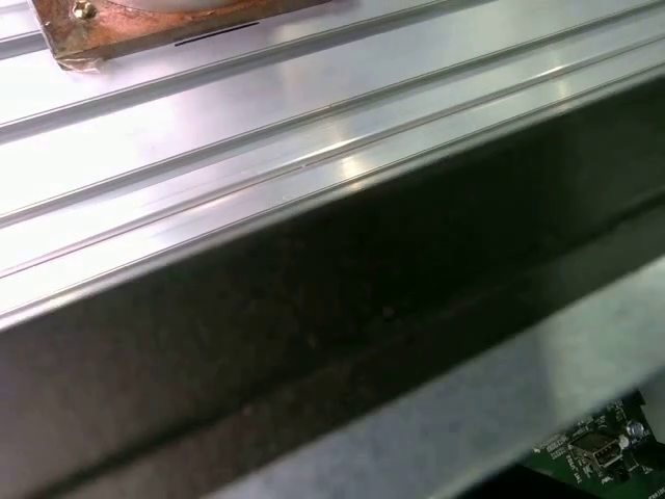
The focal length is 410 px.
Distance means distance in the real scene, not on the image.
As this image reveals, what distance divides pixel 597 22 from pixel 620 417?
22.8 centimetres

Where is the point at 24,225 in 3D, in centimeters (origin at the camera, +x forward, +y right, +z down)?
(17.8, -13.4, -1.3)

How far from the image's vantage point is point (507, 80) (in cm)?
23.6

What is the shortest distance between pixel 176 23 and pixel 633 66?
267 millimetres

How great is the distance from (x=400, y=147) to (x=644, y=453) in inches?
7.32

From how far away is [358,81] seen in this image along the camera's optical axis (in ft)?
0.71

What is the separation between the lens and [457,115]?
22.8cm

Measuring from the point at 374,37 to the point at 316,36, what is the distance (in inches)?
1.24

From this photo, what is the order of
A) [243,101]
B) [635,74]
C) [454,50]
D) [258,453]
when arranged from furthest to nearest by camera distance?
[635,74], [454,50], [243,101], [258,453]

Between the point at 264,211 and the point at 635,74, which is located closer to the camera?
the point at 264,211

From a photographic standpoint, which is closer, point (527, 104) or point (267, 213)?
point (267, 213)

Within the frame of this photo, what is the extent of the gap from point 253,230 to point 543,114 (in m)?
0.18

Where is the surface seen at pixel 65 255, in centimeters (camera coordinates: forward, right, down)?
(18.2, -11.8, 0.1)

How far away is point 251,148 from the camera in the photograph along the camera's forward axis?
0.666ft

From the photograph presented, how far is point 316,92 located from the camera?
0.21 meters

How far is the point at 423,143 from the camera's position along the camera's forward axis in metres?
0.22

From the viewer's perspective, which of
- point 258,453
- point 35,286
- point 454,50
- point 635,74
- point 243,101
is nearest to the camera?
point 258,453

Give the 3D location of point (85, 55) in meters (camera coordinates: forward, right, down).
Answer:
(0.187, -0.112, -0.091)

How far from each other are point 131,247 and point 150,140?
51mm

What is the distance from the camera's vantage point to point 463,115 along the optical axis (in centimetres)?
22.9

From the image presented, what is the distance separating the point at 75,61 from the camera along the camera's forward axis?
7.36 inches

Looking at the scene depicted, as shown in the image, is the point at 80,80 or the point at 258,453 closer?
the point at 258,453

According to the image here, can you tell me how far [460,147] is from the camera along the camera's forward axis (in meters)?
0.21
